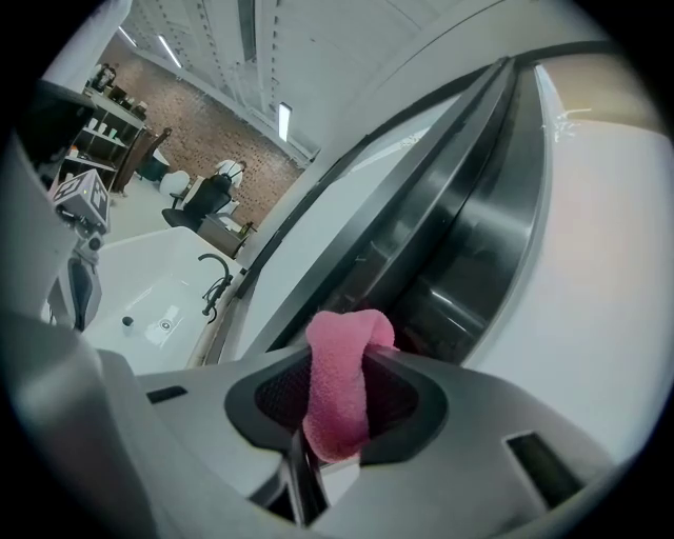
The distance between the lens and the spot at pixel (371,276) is 13.3 centimetres.
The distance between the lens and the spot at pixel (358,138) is 178.1 centimetres.
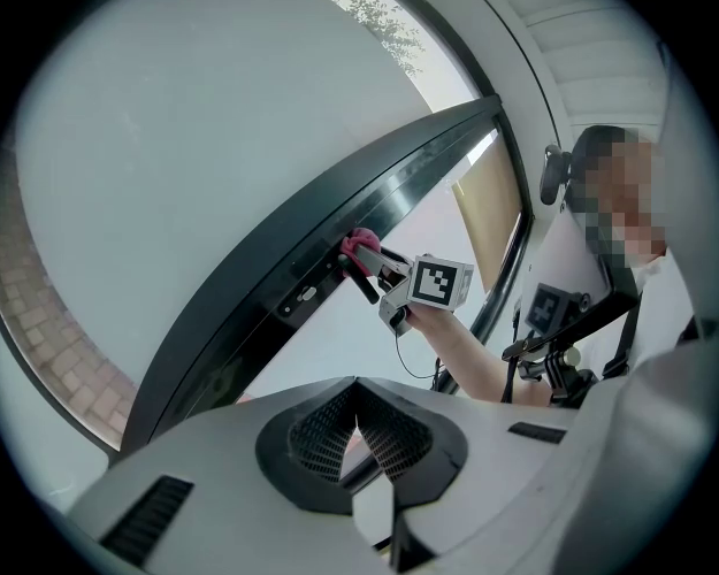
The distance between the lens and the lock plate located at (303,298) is 32.4 centimetres.
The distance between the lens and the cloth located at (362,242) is 31.4 centimetres.
